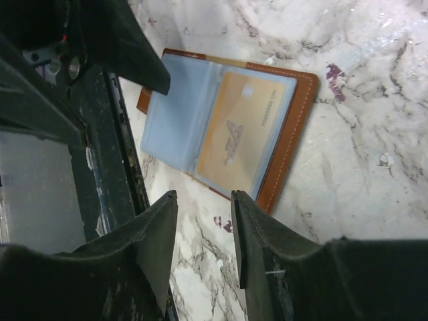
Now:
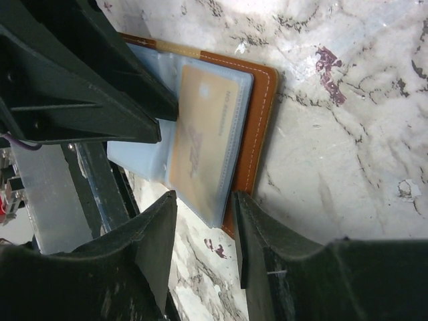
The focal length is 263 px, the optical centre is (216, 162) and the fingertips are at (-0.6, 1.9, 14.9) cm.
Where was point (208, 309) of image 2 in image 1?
[208, 286]
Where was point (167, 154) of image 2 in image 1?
[200, 146]
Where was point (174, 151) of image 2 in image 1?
[207, 143]
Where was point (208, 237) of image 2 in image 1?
[218, 214]
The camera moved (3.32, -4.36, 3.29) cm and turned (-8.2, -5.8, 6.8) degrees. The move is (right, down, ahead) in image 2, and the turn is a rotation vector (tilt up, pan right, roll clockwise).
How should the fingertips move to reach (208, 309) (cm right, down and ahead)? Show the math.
Same point in image 1: (208, 286)
Lens distortion: small
With the camera's turn undone = (208, 286) rotated by (8.2, 5.8, -6.8) degrees = (246, 242)
Shift in y = 242 − 309 = -67 px
Pixels from centre = 242 − 162 = 80 px
Depth = (focal length × move down − pixels from centre × move ahead) / shift = (263 × (-4.36) − 80 × 3.29) / (-67) = (-1146.68 − 263.2) / (-67) = -1409.88 / (-67) = 21.0 cm
Right of the camera ≈ -0.6 cm
Down from the camera ≈ 11.9 cm
From the fingertips = (right, down, depth) − fingertips = (-0.6, 11.9, 21.0) − (-0.6, 1.9, 14.9) = (0.0, 10.0, 6.1) cm
If I closed now, would that point be between the fingertips? no
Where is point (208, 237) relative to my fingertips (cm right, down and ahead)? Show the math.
Same point in image 1: (218, 214)
Lens distortion: small
With the camera's turn undone = (218, 214) rotated by (8.2, 5.8, -6.8) degrees = (248, 174)
Shift in y = 174 − 237 = -63 px
Pixels from centre = 174 − 162 = 12 px
Depth = (focal length × move down − pixels from centre × move ahead) / shift = (263 × (-4.36) − 12 × 3.29) / (-63) = (-1146.68 − 39.48) / (-63) = -1186.16 / (-63) = 18.8 cm
Right of the camera = (x − centre x) × depth / focal length = (208 − 216) × 18.8 / 263 = -0.6 cm
Down from the camera = (y − centre y) × depth / focal length = (237 − 162) × 18.8 / 263 = 5.4 cm
From the fingertips = (right, down, depth) − fingertips = (-0.6, 5.4, 18.8) − (-0.6, 1.9, 14.9) = (0.0, 3.5, 3.9) cm
If I closed now, would that point be between the fingertips? no
